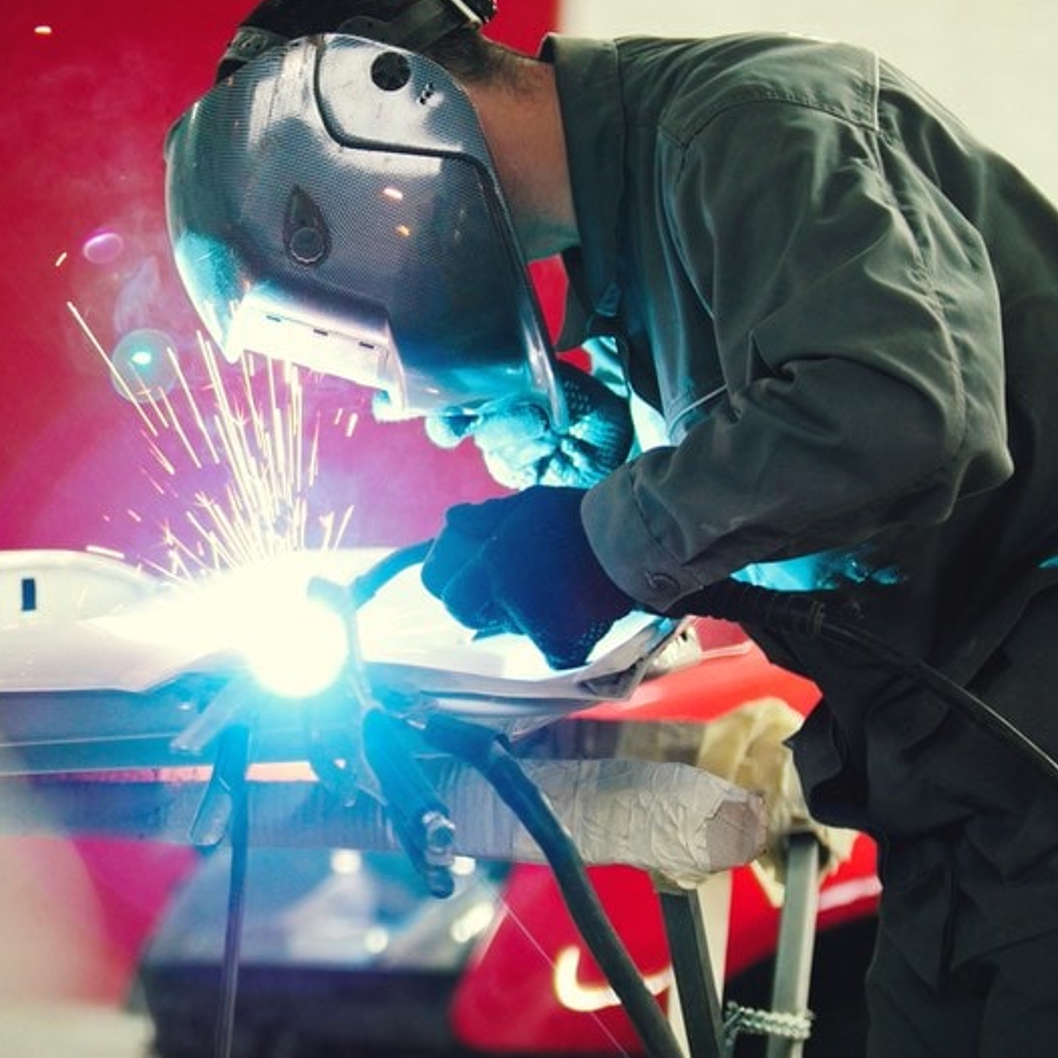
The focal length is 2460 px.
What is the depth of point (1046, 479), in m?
1.445
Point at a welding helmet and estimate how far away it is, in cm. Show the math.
Pixel: (359, 218)
Edges: (238, 33), (560, 427)
Span in pixels = sqrt((560 - 238)^2 + (427 - 33)^2) = 509 px
True span ≈ 33.8 cm
Distance from the camera = focal length * true span / span in pixels = 2460 * 33.8 / 509 = 163.4 cm
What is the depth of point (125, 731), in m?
1.527
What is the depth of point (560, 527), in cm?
150.3
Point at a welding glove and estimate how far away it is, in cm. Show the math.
Pixel: (525, 572)
Edges: (445, 525), (612, 622)
Span in pixels = sqrt((612 - 445)^2 + (622 - 525)^2) = 193 px
True span ≈ 11.8 cm
Distance from the camera = focal length * true span / span in pixels = 2460 * 11.8 / 193 = 150.4 cm
